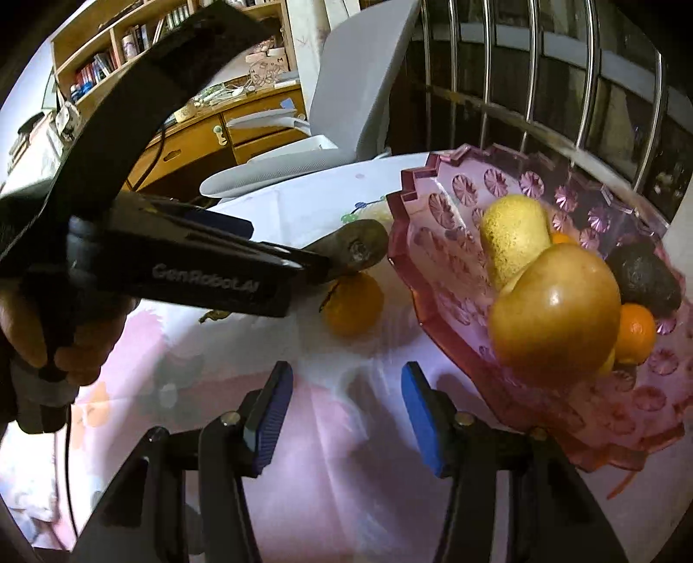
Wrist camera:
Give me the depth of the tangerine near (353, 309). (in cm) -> 15.2 cm
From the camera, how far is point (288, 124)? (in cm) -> 71.0 cm
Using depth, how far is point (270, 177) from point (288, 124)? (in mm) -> 567 mm
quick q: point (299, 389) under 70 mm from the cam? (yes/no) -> No
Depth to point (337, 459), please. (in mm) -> 127 mm
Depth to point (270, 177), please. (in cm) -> 32.0 cm
